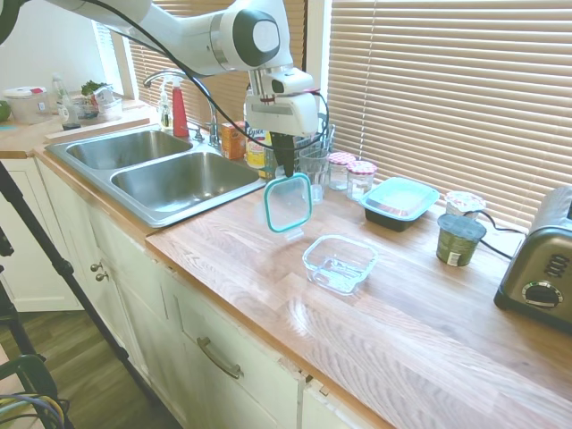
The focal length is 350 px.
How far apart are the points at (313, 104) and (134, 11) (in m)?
0.322
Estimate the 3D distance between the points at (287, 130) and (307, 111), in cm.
6.7
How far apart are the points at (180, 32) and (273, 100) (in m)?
0.193
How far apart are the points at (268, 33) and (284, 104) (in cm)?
12.9
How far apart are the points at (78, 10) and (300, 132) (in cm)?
37.5
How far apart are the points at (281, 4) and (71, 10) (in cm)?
34.5
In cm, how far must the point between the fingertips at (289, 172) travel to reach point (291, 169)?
1.3
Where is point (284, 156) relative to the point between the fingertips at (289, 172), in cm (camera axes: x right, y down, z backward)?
-1.0, -3.0, 3.1
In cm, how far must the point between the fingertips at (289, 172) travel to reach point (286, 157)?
4.4
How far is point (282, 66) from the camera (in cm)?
62.5
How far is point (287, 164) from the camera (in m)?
0.734
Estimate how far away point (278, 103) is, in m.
0.660
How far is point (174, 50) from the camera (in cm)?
56.6
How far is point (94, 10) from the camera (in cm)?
36.5
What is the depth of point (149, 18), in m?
0.505
